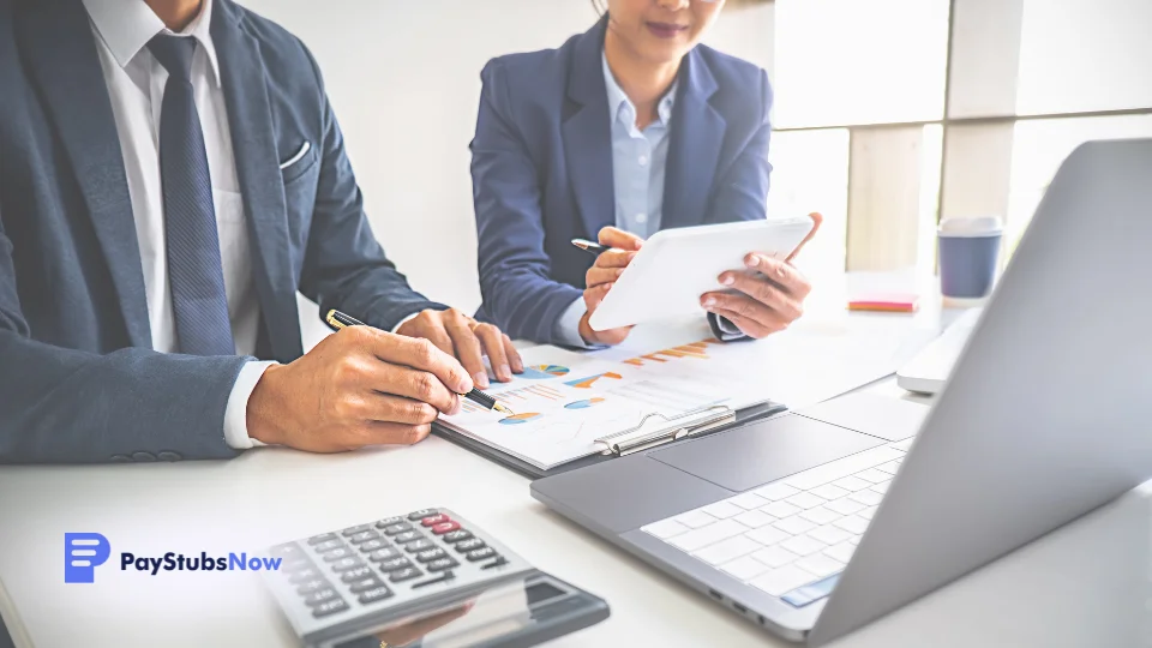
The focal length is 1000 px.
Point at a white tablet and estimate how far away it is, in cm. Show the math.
Position in the image: (691, 267)
Edge pixels: (588, 319), (807, 216)
Size in pixels = √((807 − 588)² + (319 − 216)²) = 242 px
Physical size ≈ 22.5 cm
Distance = focal length × physical size / size in pixels = 1000 × 22.5 / 242 = 93.0 cm
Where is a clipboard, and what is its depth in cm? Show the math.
Position in the image: (624, 437)
Edge pixels: (432, 432), (787, 408)
Size in pixels = √((787 − 432)² + (432 − 408)²) = 356 px
Physical size ≈ 25.7 cm
Distance = focal length × physical size / size in pixels = 1000 × 25.7 / 356 = 72.2 cm
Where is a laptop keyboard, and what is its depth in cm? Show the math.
Position in the image: (790, 525)
Edge pixels: (696, 558), (910, 445)
Size in pixels = √((910 − 696)² + (558 − 445)²) = 242 px
Physical size ≈ 13.8 cm
Distance = focal length × physical size / size in pixels = 1000 × 13.8 / 242 = 57.0 cm
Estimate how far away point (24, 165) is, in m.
0.931
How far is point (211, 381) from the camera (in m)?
0.743
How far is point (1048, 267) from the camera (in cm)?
46.3
